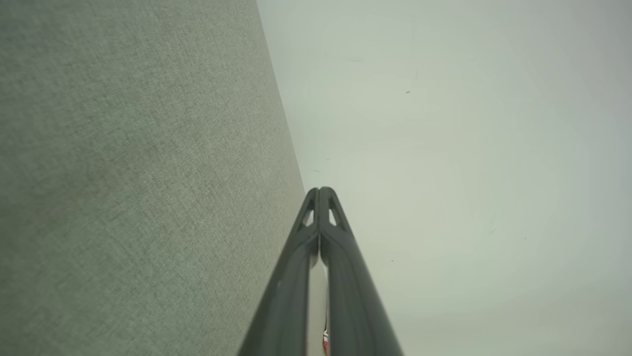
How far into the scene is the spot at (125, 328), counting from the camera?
roughly 13.9 centimeters
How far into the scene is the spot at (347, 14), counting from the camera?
roughly 44.2 centimeters
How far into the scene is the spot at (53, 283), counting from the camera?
roughly 10.8 centimeters
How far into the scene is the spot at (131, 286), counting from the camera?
roughly 14.6 centimeters
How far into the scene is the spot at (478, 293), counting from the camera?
roughly 70.8 centimeters
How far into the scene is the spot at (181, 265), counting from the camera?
roughly 18.5 centimeters
